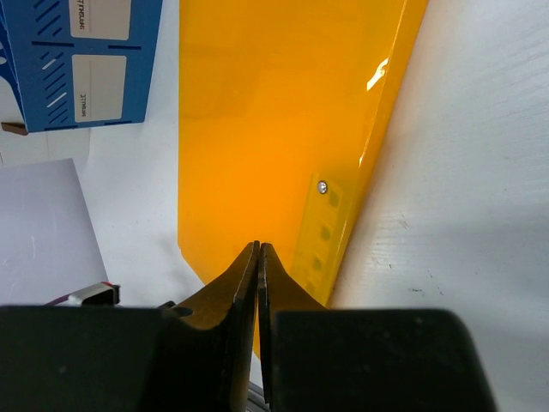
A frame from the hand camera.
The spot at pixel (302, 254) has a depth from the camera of 23.6 cm.
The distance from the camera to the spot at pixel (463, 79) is 13.8 cm.
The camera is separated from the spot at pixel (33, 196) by 89.3 cm.
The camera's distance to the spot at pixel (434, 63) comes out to 14.5 cm.
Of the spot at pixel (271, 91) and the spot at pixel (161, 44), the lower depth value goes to the spot at pixel (271, 91).
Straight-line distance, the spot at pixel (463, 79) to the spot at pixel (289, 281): 11.3 cm.
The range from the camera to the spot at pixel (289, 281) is 9.6 cm.
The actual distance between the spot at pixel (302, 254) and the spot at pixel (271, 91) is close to 11.4 cm.
